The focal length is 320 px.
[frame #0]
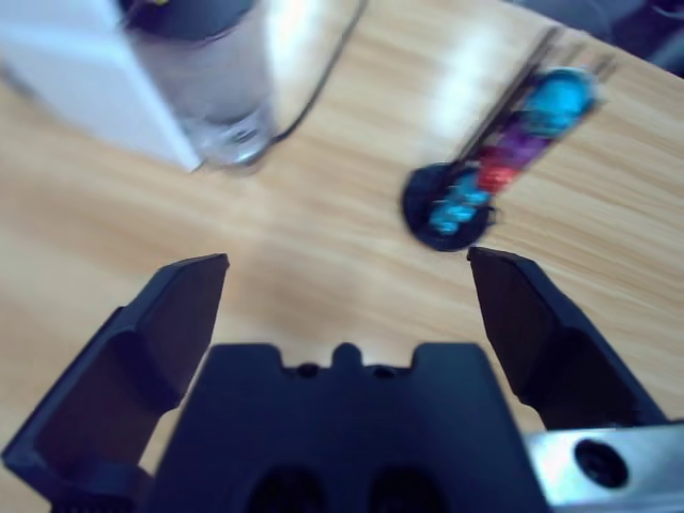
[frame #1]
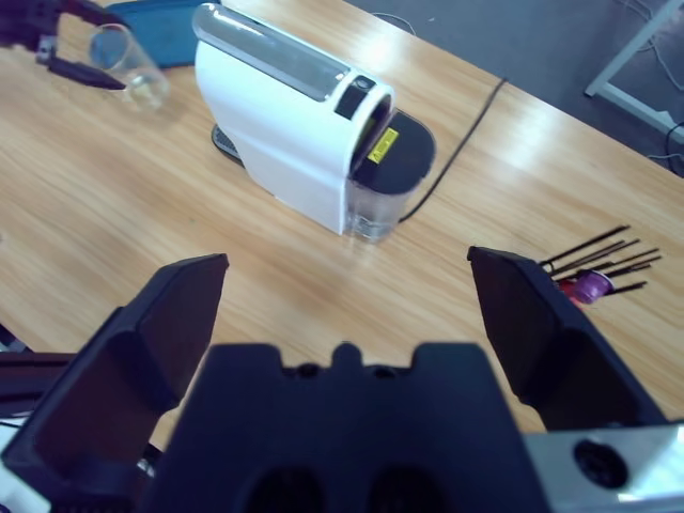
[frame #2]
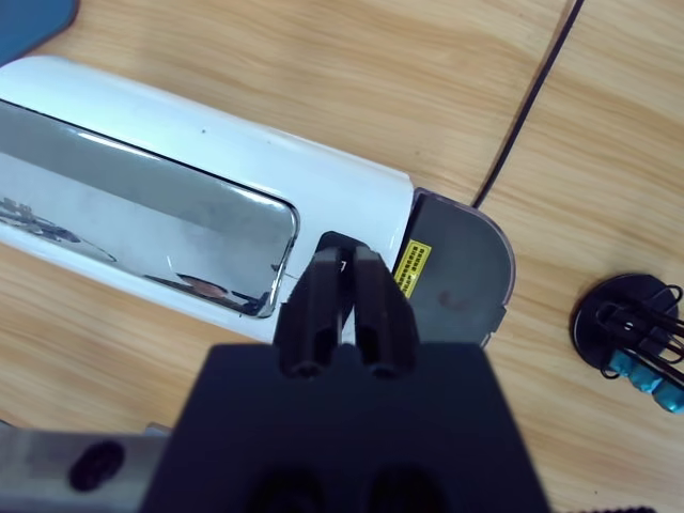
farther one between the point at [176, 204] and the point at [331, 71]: the point at [331, 71]
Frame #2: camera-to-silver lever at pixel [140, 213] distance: 123 millimeters
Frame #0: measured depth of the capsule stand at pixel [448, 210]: 308 millimeters
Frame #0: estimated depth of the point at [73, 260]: 321 millimeters
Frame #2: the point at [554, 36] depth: 284 millimeters
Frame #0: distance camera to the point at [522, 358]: 86 millimeters
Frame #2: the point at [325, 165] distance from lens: 131 millimeters
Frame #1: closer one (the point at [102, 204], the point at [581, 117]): the point at [102, 204]
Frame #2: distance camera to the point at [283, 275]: 123 millimeters
